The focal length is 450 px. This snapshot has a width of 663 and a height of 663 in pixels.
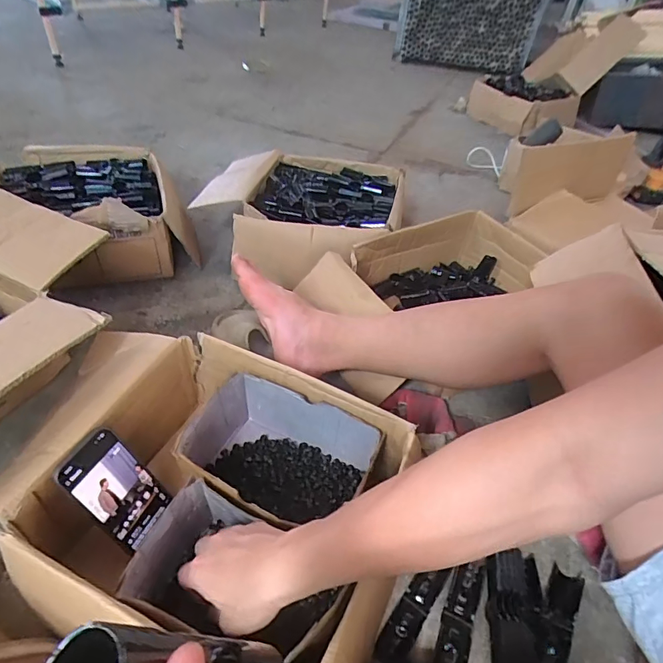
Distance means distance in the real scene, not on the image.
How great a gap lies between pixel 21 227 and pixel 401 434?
2.125ft

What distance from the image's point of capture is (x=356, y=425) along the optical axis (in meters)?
0.545

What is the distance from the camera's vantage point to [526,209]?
0.913 m

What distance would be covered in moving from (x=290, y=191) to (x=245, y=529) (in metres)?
0.722

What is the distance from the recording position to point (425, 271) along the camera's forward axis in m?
0.940

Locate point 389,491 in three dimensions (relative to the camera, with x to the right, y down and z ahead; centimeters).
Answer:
(4.4, 12.1, 33.8)

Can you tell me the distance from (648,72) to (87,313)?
2216mm

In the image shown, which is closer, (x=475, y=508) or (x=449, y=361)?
(x=475, y=508)

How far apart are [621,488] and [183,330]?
27.58 inches

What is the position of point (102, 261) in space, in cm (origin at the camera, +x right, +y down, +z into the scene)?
(-42.7, -13.0, 83.2)

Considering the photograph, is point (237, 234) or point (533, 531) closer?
point (533, 531)

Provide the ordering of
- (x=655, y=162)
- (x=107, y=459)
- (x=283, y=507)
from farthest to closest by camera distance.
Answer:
1. (x=655, y=162)
2. (x=283, y=507)
3. (x=107, y=459)

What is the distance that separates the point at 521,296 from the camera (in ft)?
1.806

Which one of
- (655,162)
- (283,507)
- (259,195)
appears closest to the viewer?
(283,507)

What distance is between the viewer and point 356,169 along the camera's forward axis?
3.555 feet

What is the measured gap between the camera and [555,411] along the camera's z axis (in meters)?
0.299

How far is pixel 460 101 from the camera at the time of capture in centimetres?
191.2

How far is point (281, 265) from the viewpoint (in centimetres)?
90.0

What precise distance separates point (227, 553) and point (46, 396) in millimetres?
434

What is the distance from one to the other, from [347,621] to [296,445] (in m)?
0.268

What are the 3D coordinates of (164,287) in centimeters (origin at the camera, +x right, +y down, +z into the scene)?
(-33.4, -8.7, 89.3)

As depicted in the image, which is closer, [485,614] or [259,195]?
[485,614]

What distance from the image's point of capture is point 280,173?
1.065m
